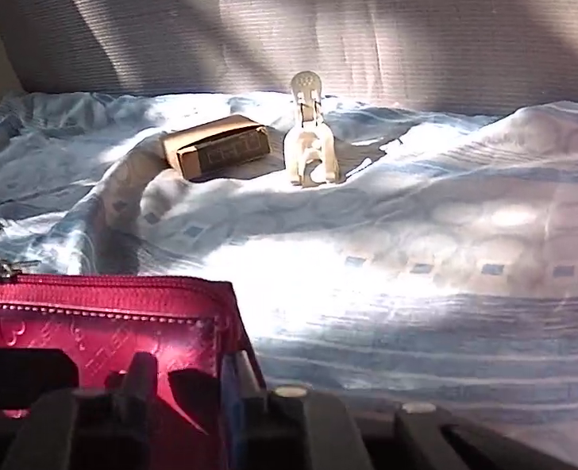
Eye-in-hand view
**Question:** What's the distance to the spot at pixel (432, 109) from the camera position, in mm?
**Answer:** about 463 mm

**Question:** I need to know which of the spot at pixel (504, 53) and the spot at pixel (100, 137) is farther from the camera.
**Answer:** the spot at pixel (100, 137)

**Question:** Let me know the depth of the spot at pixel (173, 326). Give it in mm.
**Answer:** about 149 mm

